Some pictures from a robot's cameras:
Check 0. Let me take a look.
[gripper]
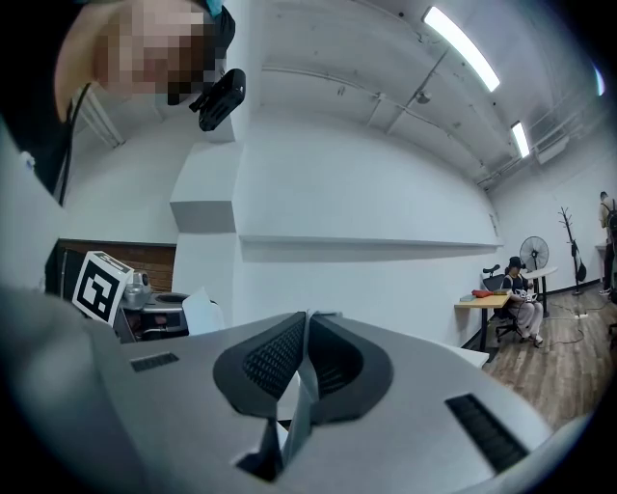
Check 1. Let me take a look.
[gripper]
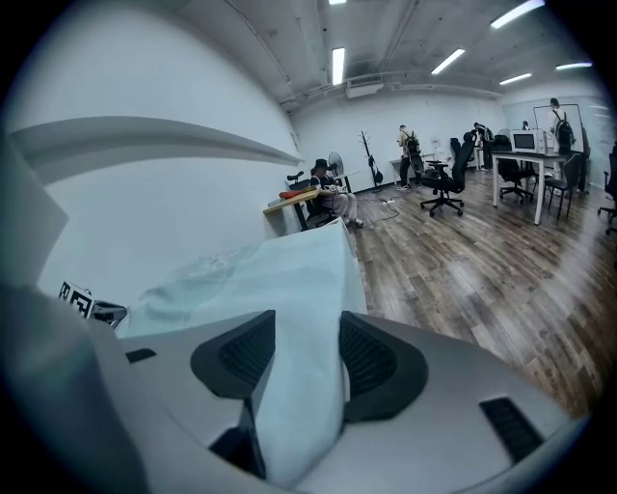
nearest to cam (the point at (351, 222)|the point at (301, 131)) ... the point at (351, 222)
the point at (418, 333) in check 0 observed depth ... 108.7 centimeters
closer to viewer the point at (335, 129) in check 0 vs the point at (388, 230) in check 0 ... the point at (388, 230) in check 0
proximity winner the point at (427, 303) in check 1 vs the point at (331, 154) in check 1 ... the point at (427, 303) in check 1
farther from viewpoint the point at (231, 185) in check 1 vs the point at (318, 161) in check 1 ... the point at (318, 161) in check 1
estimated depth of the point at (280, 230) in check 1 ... 185.4 centimeters
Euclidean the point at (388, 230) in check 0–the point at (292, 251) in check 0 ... 78.8 centimeters
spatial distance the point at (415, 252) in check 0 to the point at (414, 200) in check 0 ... 54.2 centimeters
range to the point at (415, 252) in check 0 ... 129.4 centimeters
